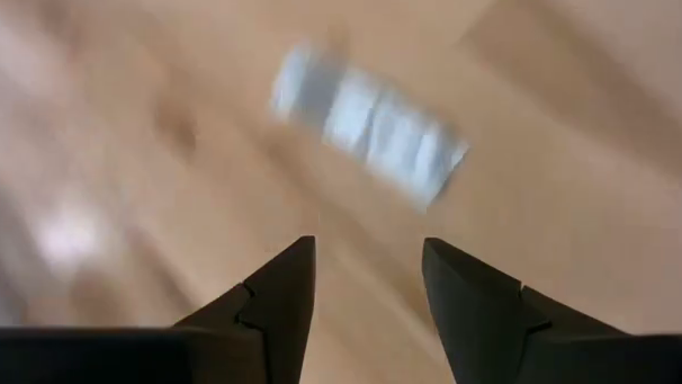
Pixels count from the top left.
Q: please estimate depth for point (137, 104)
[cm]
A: 21.3
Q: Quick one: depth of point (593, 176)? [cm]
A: 13.1
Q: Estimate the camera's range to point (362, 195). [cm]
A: 16.4
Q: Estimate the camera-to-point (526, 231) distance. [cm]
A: 14.0
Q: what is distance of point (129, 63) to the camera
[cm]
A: 21.4
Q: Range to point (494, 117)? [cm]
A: 14.2
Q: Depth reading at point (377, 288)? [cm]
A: 16.4
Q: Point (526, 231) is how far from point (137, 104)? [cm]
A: 21.5
